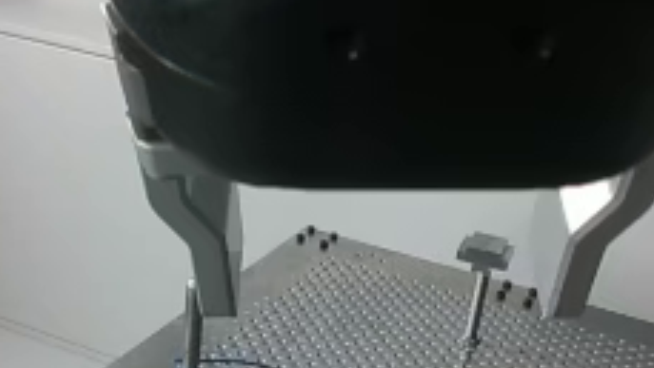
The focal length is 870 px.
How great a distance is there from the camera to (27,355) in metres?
1.914

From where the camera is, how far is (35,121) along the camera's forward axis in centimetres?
178.5

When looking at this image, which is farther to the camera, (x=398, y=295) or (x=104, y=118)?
(x=104, y=118)

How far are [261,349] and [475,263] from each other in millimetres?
205

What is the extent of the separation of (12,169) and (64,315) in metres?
0.340

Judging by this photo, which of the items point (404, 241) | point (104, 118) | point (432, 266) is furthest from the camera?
point (104, 118)

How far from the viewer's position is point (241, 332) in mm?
792

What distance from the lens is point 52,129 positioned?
1772 millimetres

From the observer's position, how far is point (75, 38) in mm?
1704

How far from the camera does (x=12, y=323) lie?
2.007 metres

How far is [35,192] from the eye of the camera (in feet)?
6.061

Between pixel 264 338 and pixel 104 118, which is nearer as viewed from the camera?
pixel 264 338

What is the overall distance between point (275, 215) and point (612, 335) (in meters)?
0.827

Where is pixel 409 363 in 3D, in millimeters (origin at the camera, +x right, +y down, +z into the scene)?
(75, 163, 775)

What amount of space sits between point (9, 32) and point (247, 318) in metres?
1.158

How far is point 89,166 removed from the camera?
69.45 inches

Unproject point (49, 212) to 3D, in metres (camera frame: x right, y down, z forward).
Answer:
(-0.589, 0.061, 1.849)

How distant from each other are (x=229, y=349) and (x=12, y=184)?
126.2 cm

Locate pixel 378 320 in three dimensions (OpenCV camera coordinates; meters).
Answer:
(0.050, 0.134, 0.842)

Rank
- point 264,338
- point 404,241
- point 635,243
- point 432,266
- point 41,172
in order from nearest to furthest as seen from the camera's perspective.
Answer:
1. point 264,338
2. point 432,266
3. point 635,243
4. point 404,241
5. point 41,172

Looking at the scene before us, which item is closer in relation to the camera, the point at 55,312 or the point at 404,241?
the point at 404,241

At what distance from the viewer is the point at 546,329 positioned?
0.870 metres

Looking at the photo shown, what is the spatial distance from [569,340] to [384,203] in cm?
67.1
